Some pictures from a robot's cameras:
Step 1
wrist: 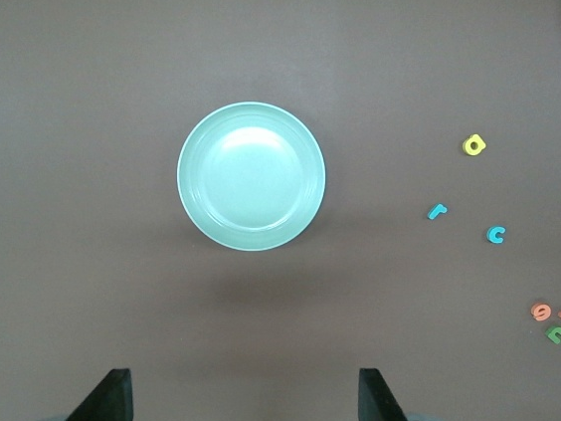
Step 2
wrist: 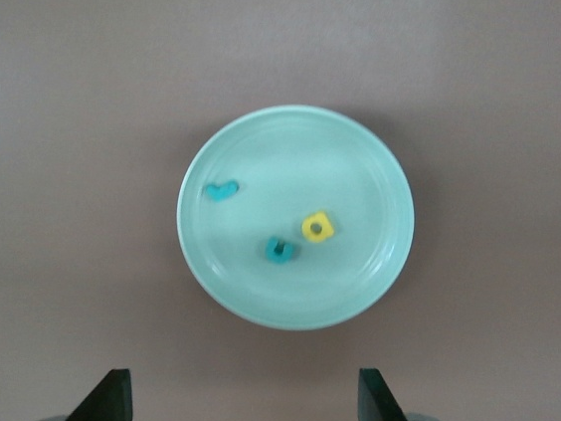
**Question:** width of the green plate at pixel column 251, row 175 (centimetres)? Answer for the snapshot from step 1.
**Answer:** For the green plate at pixel column 251, row 175, the width is 19.8cm.

